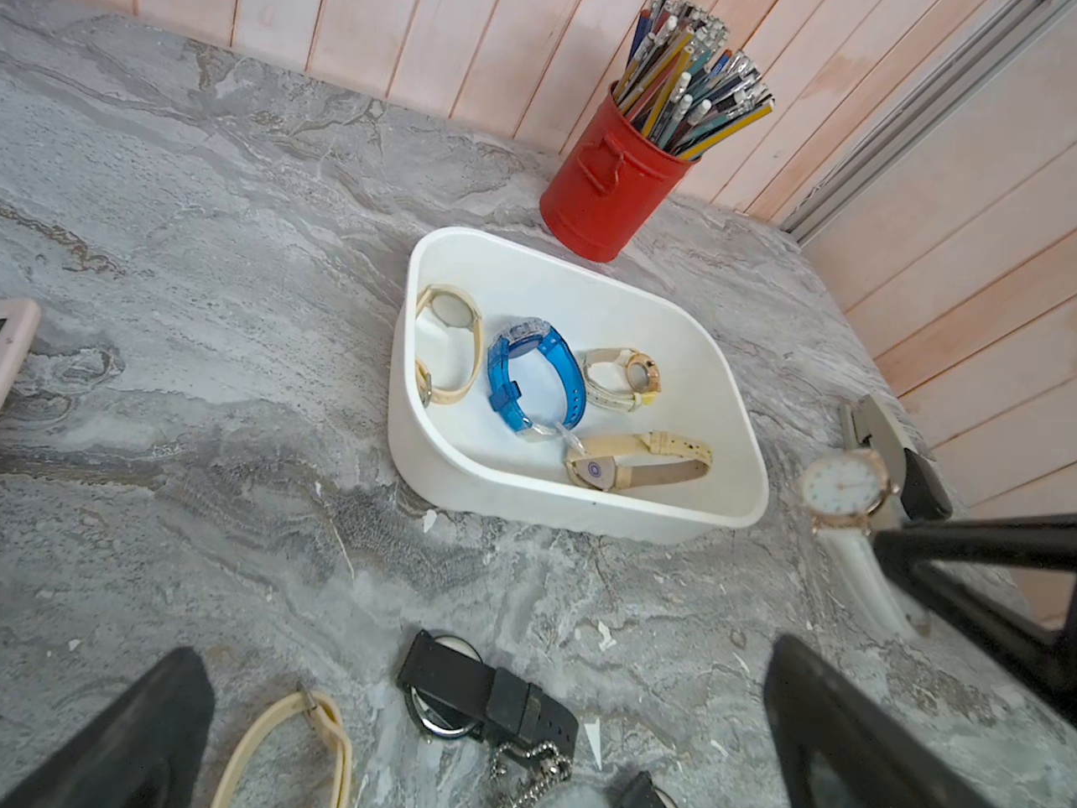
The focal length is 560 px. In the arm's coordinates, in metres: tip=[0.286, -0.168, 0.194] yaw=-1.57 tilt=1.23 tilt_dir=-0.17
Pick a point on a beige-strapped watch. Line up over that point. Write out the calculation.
Beige-strapped watch: at (593, 455)
Going straight down, the gripper lands at: (283, 785)
Gap right in the image: about 0.144 m
Gap up in the image: about 0.158 m
Image right, in the arm's axes = (cos(yaw), sin(yaw)) = (cos(-1.57), sin(-1.57)) = (0.001, -1.000)
Image up, in the arm's axes = (-sin(yaw), cos(yaw)) = (1.000, 0.001)
Move = gap right * image right + gap up * image up = 0.144 * (0.001, -1.000) + 0.158 * (1.000, 0.001) = (0.158, -0.144) m
New position = tip + move = (0.286, -0.168) + (0.158, -0.144) = (0.444, -0.312) m
Length of the move = sqrt(0.158^2 + (-0.144)^2) = 0.214 m
Lined up before moving (within 0.02 m)? 0.214 >= 0.02, so no
